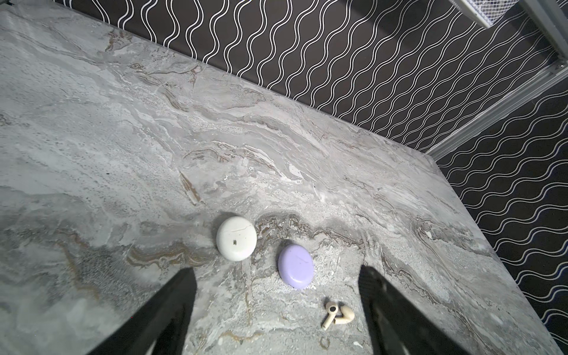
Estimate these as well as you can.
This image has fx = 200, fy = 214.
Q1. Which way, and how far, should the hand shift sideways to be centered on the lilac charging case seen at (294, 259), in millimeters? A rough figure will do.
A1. right by 22

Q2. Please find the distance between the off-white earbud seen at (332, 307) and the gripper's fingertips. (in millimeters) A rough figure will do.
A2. 212

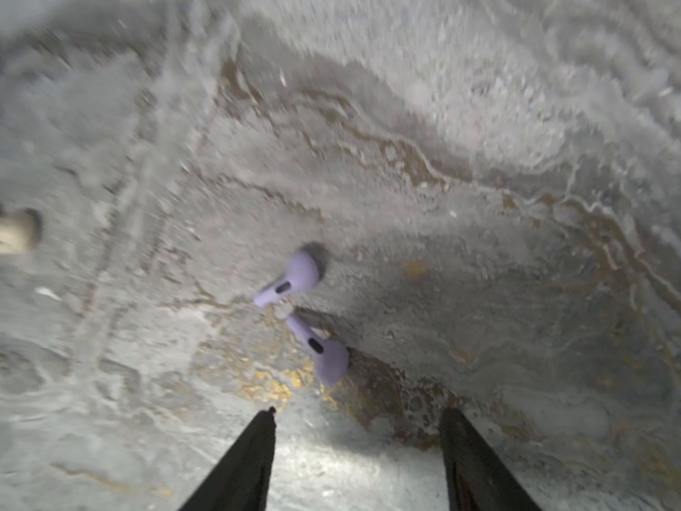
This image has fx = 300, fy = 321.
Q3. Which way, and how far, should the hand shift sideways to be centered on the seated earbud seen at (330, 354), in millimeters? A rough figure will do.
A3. left by 10

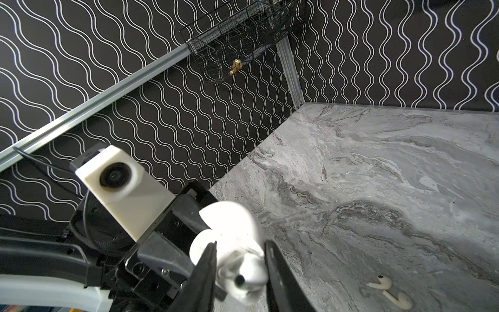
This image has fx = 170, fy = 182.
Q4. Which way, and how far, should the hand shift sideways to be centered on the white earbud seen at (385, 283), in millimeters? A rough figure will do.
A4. right by 218

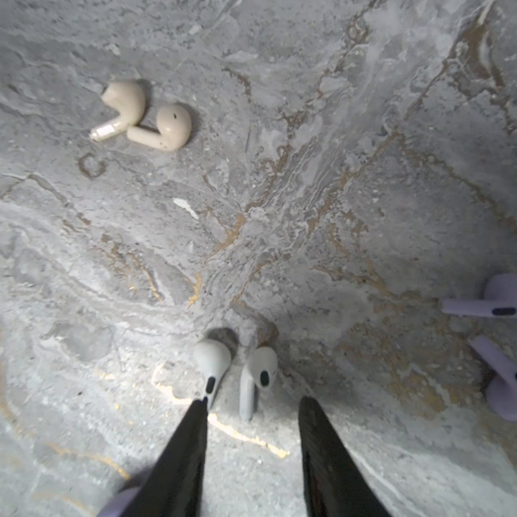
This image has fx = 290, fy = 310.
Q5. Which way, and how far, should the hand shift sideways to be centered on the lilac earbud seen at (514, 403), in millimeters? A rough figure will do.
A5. right by 101

